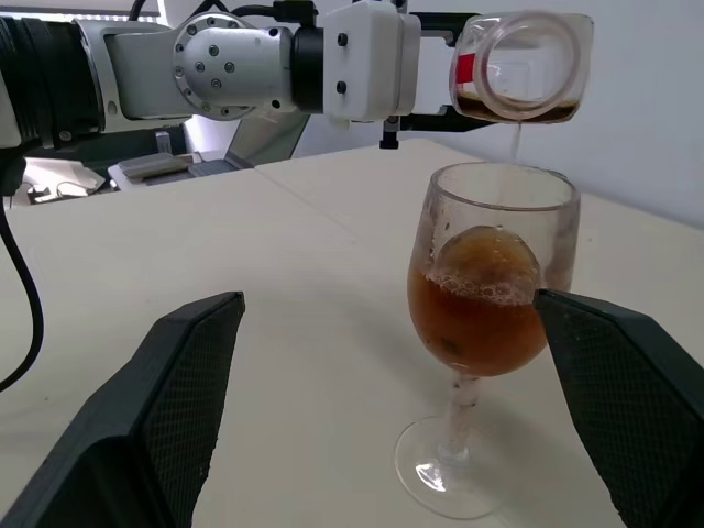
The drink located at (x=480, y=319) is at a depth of 18.8cm.
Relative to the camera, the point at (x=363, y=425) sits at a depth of 28.9cm.
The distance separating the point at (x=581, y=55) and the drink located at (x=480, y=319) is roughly 11.7cm.
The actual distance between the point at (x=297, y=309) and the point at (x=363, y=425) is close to 14.3cm.
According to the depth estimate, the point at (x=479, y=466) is 26.2cm from the camera.
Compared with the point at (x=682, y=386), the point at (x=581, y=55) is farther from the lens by 11.3cm.
